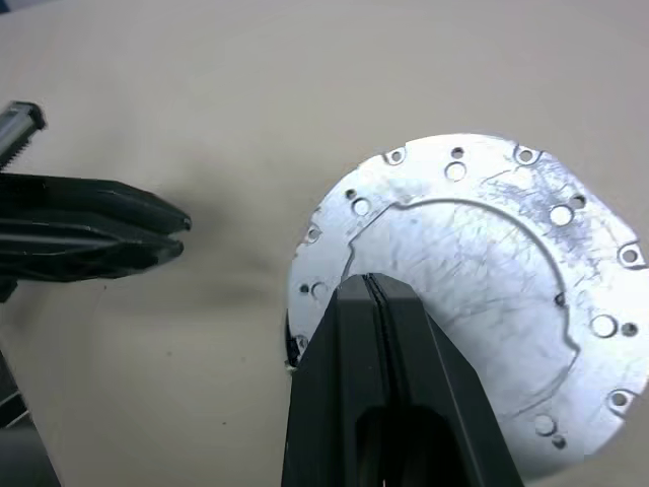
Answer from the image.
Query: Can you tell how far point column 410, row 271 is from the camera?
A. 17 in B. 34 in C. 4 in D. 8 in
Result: C.
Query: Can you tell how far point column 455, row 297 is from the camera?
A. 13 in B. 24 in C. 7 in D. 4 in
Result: D.
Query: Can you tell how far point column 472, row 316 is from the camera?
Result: 4 in.
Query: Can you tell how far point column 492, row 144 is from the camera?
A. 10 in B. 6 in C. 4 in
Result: C.
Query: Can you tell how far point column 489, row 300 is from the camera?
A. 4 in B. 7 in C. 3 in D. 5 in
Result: A.
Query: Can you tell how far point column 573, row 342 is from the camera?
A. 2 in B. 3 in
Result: B.
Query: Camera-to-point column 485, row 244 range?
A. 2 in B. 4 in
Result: B.
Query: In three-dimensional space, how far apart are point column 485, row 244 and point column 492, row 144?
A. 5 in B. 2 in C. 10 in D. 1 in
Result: D.
